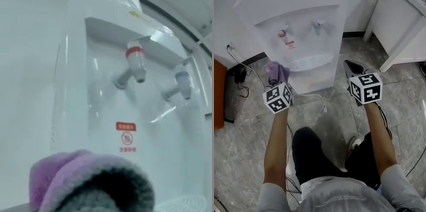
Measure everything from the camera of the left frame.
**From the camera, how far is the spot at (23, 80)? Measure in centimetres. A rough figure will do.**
60 centimetres

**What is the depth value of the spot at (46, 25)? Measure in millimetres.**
819 millimetres

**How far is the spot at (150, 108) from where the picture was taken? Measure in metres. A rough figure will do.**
0.22 metres

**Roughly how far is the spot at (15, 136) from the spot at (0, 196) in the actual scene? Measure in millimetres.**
306 millimetres

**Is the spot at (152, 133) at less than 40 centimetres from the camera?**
yes

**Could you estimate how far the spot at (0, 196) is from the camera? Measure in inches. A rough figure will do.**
13 inches

